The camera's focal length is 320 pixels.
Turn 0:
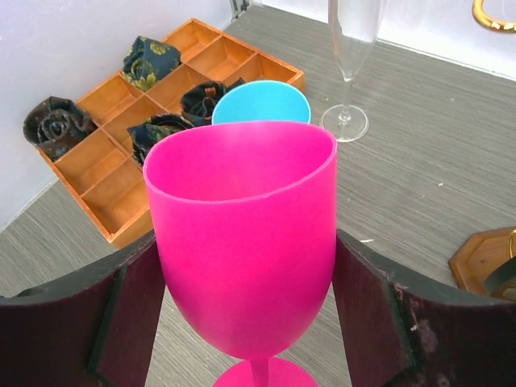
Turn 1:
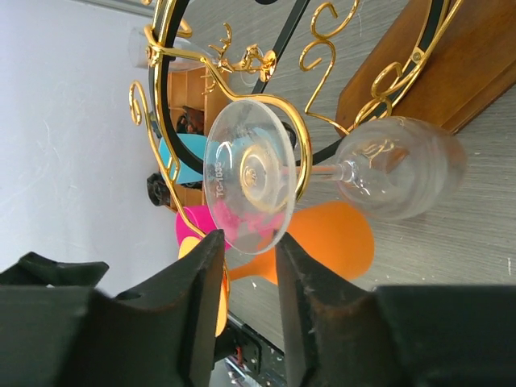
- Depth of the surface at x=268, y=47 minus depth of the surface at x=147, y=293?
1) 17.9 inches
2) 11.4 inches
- 1
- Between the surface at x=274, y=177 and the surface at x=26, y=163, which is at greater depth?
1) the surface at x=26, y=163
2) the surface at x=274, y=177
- 1
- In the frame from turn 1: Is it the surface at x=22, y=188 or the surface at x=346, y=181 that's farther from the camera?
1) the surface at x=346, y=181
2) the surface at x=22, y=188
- 2
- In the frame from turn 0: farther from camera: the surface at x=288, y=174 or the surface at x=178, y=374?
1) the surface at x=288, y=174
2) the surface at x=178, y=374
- 2
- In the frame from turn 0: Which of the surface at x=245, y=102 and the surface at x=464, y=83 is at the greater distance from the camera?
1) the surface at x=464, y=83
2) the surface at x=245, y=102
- 1
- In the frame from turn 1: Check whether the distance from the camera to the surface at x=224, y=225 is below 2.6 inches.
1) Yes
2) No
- 2
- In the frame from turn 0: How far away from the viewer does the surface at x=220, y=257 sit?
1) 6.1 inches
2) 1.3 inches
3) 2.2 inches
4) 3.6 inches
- 4
